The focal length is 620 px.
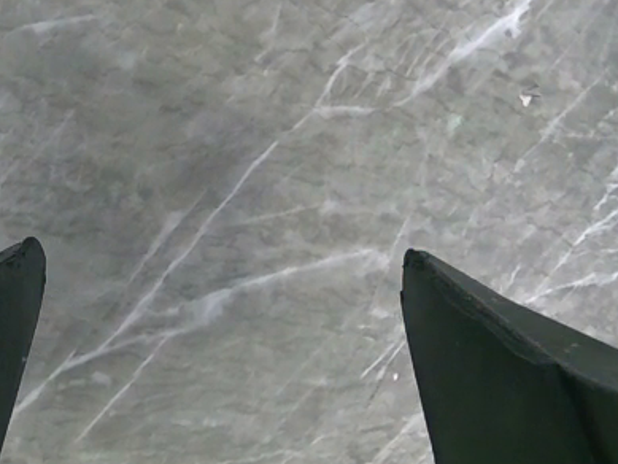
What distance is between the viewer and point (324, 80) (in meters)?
0.259

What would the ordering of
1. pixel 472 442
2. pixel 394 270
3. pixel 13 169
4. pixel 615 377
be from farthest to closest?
pixel 394 270
pixel 13 169
pixel 472 442
pixel 615 377

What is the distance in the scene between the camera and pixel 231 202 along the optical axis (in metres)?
0.257

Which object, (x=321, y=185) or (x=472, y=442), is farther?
(x=321, y=185)

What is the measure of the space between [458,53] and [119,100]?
158 mm

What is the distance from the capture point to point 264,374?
0.975 ft

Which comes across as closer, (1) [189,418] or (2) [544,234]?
(1) [189,418]

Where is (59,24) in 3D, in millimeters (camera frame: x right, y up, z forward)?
(-85, 71, 201)

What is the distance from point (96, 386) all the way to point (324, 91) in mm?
156

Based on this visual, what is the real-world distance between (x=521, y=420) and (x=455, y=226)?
24.1cm

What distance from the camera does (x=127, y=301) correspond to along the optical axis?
25.0cm

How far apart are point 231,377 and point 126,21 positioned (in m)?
0.163

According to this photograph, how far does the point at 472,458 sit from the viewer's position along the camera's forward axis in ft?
0.356

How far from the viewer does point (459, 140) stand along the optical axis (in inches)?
12.09

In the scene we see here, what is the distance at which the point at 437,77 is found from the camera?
28.8 cm

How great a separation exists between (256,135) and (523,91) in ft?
0.480

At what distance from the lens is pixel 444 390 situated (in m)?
0.122

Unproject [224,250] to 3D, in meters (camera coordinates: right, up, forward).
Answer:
(-0.036, -0.007, 0.264)

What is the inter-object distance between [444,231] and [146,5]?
18.5 centimetres

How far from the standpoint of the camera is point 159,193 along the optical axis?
24.0cm

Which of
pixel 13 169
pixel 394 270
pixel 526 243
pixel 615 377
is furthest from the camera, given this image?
pixel 526 243

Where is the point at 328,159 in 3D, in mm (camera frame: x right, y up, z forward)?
(8, 32, 274)
